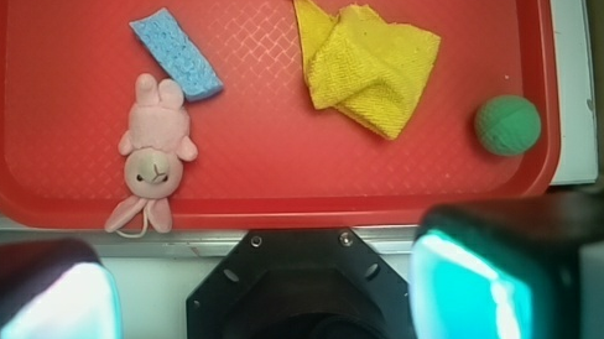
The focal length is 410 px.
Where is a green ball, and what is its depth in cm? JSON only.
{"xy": [506, 126], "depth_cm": 26.7}
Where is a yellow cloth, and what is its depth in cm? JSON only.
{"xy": [369, 68], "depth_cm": 24.3}
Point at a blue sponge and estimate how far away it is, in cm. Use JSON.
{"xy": [176, 53], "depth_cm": 26.2}
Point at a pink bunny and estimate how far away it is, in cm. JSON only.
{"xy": [154, 156], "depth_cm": 24.7}
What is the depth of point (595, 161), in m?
0.294
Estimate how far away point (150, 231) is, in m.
0.277
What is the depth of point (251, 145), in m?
0.282
